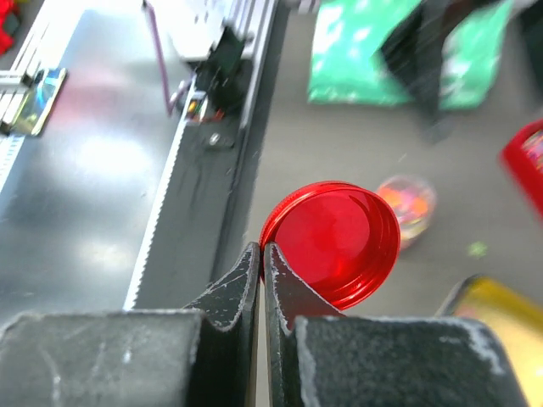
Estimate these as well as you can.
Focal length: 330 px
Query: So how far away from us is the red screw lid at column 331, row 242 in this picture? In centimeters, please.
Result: 16.0 cm
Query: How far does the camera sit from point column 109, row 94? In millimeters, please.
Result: 671 mm
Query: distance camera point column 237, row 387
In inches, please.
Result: 2.4 in
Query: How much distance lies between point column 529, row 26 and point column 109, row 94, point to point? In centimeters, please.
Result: 67.8 cm
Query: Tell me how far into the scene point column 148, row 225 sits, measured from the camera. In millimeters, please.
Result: 555 mm
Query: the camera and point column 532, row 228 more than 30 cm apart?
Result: Yes
